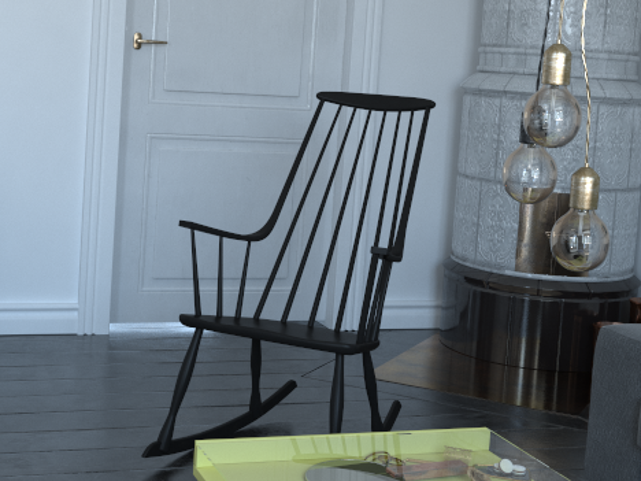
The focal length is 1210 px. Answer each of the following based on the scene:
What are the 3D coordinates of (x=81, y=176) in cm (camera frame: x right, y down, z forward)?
(-90, -24, 451)

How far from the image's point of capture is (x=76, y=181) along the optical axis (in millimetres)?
4506

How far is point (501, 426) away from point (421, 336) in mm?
1169

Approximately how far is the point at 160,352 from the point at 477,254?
1.26 metres

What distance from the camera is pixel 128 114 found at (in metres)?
4.59

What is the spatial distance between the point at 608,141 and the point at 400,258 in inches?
58.6

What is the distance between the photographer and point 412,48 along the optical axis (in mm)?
4923

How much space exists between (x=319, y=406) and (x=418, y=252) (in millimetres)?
1339

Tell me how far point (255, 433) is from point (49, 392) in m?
0.71

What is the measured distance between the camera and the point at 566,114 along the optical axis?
5.02 feet

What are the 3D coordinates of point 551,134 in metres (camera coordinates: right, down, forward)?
(0.29, -0.13, 1.54)

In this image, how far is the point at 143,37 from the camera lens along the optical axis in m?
4.56

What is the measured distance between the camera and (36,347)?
4.35 meters

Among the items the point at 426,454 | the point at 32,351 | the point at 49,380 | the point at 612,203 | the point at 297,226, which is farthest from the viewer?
the point at 426,454

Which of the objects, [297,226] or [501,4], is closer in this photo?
[501,4]

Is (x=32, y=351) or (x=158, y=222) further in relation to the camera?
(x=158, y=222)

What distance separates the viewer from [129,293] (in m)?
4.71

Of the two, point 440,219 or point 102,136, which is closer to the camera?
point 102,136

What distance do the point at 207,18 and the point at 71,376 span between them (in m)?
1.50

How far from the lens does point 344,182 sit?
192 inches

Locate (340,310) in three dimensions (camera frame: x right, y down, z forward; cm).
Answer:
(6, 20, 354)

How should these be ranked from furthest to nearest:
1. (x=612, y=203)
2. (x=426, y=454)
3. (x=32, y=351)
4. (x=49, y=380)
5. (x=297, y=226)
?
(x=426, y=454)
(x=297, y=226)
(x=612, y=203)
(x=32, y=351)
(x=49, y=380)

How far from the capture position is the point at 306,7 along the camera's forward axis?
4.79 meters
